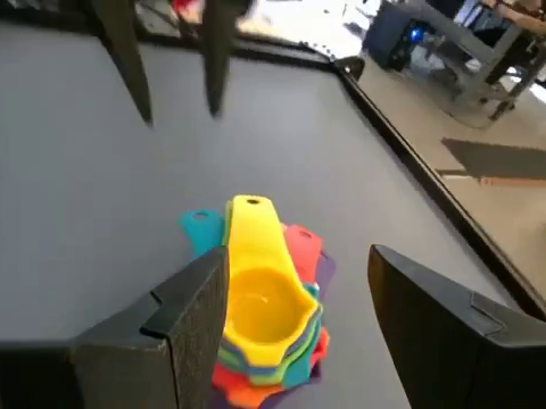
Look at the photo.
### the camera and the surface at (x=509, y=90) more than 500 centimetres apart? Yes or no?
No.

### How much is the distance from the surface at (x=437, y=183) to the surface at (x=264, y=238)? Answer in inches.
approx 12.9 inches

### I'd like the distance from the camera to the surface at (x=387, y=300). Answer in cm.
It's 9.6 centimetres away.

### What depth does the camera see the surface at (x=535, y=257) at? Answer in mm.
That's 1932 millimetres.

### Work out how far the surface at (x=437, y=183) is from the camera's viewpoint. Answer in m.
The camera is 0.476 metres from the surface at (x=437, y=183).

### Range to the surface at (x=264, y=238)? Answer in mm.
It's about 233 millimetres away.

